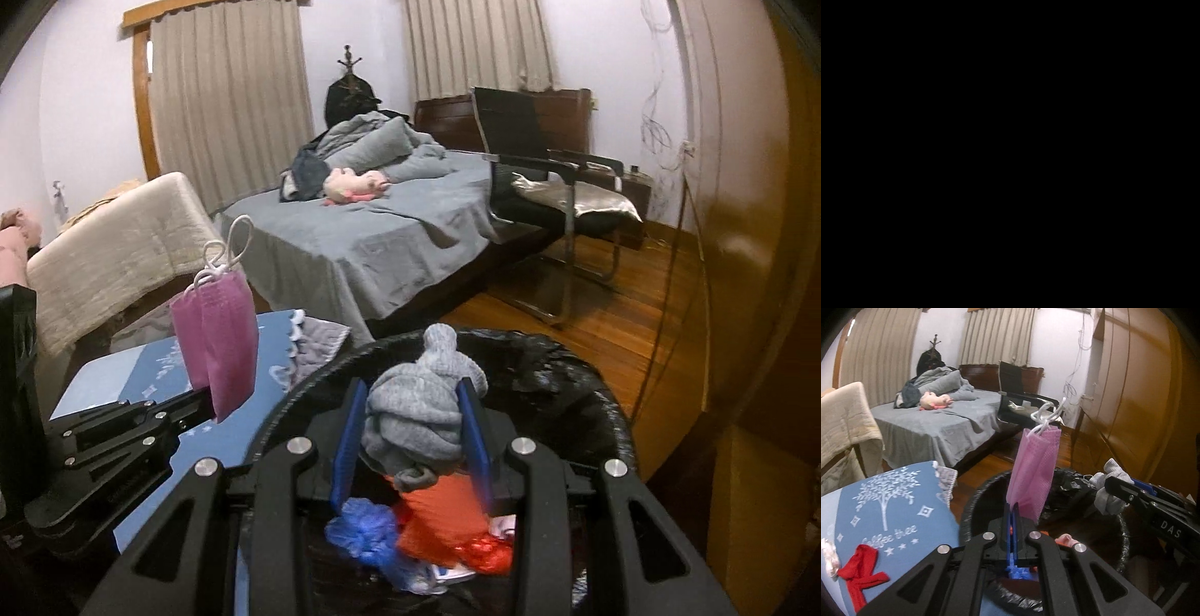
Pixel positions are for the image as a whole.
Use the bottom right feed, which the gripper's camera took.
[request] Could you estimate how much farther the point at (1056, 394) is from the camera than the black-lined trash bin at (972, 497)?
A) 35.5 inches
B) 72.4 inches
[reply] B) 72.4 inches
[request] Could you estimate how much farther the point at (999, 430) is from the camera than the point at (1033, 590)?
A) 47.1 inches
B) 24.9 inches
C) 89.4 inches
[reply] A) 47.1 inches
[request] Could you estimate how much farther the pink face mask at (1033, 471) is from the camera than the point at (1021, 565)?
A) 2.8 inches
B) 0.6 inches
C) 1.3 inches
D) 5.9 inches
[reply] C) 1.3 inches
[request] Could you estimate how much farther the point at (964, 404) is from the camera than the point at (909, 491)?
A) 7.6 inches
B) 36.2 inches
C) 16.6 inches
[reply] B) 36.2 inches
